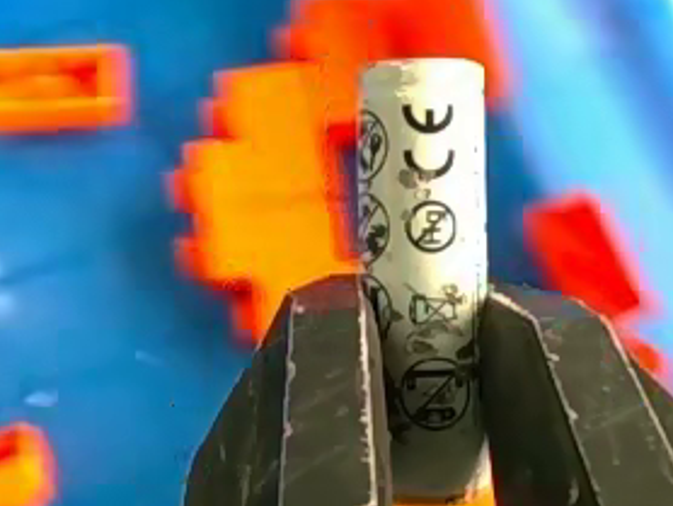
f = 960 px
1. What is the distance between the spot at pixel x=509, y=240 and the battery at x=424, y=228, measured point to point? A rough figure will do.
116 mm
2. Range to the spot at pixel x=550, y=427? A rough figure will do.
76 mm
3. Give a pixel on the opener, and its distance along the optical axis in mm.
The camera can't see the opener from here.
